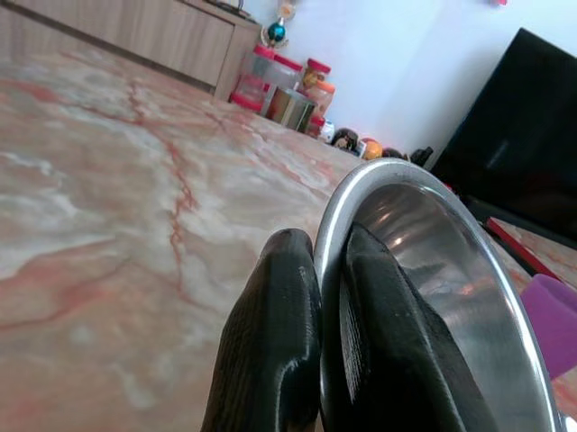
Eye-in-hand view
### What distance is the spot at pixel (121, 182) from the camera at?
341 mm

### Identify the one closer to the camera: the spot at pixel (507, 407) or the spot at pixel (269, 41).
The spot at pixel (507, 407)

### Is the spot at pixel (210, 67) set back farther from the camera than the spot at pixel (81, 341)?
Yes

